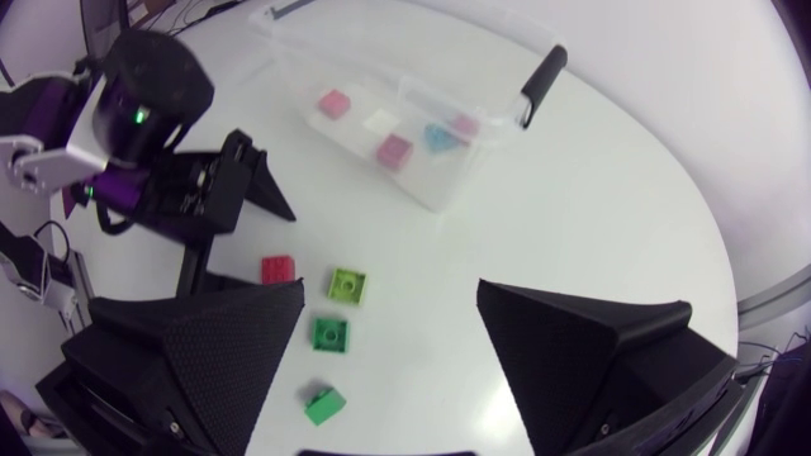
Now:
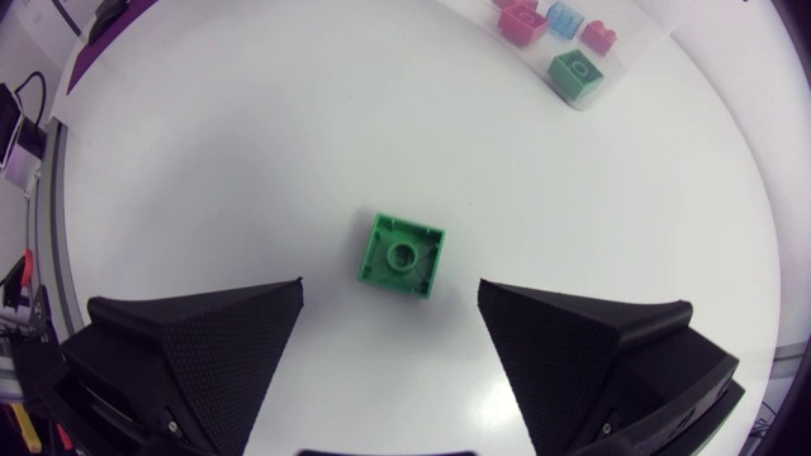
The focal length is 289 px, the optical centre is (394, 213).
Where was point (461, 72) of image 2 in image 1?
[354, 211]
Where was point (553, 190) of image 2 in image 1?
[417, 278]
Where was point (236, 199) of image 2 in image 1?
hidden
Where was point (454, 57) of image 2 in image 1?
[349, 199]
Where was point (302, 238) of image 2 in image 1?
hidden
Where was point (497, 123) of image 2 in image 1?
[378, 244]
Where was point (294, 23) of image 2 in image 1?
hidden
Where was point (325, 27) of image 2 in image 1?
hidden
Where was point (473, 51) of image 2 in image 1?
[362, 189]
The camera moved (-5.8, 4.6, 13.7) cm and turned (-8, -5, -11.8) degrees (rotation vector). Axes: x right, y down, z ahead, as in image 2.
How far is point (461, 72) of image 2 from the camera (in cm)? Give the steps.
Match in image 1: (354, 211)
Lens distortion: too large to triangulate
Estimated depth ≈ 18.3 cm
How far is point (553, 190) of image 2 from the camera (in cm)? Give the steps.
Match in image 1: (417, 278)
Lens distortion: too large to triangulate
Estimated depth ≈ 15.7 cm
